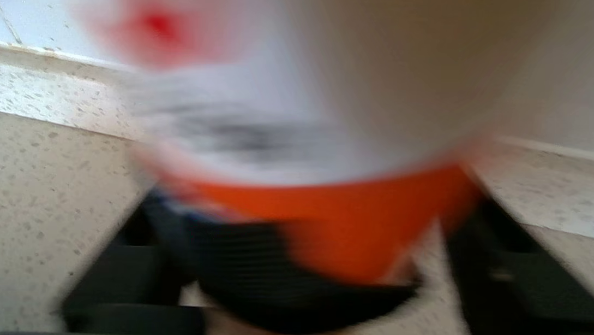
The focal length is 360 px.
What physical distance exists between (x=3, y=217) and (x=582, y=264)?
295mm

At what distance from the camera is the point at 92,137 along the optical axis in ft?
0.695

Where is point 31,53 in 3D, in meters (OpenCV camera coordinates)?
(-0.152, -0.065, 0.196)

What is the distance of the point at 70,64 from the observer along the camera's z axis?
0.196m

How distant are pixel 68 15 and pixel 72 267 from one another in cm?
13.0

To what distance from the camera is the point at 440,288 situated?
0.173 metres

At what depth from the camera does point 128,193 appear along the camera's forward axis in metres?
0.189

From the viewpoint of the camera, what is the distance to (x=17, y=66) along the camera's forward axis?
7.87 inches

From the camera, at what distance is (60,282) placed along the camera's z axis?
0.157 metres

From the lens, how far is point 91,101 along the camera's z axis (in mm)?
204

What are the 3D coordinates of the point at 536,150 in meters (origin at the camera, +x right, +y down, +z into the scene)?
(0.123, -0.009, 0.185)

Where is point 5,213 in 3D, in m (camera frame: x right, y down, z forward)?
(-0.148, 0.023, 0.175)

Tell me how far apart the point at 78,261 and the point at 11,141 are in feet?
0.323

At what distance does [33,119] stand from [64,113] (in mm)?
26

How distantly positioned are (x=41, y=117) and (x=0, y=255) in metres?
0.091

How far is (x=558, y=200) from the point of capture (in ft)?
0.639

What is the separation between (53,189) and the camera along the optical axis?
0.609 feet

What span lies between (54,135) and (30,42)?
5.4cm
